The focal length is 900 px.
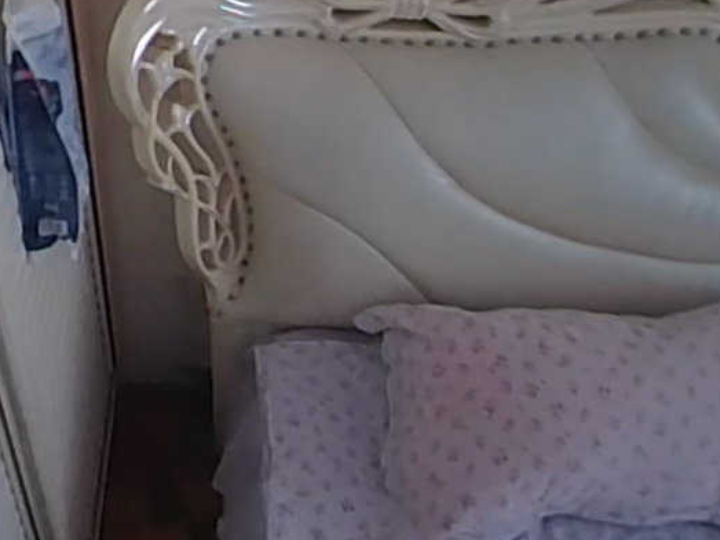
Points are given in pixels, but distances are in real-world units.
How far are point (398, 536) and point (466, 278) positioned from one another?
1.466 feet

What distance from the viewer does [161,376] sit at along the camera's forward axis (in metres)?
1.85

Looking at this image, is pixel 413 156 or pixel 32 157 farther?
pixel 413 156

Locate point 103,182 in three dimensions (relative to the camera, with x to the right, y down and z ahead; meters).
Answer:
(-0.502, -0.172, 1.748)

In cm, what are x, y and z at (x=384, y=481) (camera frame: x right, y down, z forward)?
(3.8, 32.7, 139.5)

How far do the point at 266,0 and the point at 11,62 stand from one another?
0.54 metres

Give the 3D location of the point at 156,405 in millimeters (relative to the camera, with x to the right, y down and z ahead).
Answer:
(-421, 280, 1841)

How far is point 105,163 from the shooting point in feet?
5.66

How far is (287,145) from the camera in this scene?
1606 millimetres

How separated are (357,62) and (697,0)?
0.61 m

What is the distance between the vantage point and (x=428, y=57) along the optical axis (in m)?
1.55

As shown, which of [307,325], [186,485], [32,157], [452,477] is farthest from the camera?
[186,485]

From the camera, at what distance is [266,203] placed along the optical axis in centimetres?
162.7

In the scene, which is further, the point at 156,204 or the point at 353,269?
the point at 156,204

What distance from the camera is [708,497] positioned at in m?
1.32

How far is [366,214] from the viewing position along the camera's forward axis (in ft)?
5.28

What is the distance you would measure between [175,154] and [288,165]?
0.24m

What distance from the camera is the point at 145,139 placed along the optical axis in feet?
4.60

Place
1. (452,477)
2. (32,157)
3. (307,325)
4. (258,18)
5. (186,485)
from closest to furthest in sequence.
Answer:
1. (32,157)
2. (452,477)
3. (258,18)
4. (307,325)
5. (186,485)

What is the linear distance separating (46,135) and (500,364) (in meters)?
0.71

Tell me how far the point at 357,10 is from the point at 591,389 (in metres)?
0.70

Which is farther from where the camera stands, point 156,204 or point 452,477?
point 156,204

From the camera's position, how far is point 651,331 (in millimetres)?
1348
